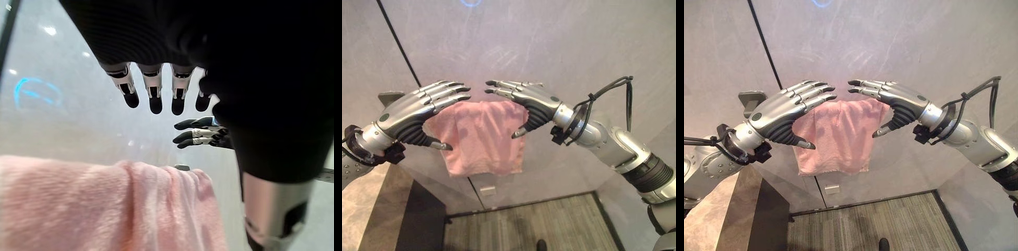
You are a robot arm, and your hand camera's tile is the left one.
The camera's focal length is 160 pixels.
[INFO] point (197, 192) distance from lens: 0.24 meters
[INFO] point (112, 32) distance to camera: 0.07 meters
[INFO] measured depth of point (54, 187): 0.12 meters
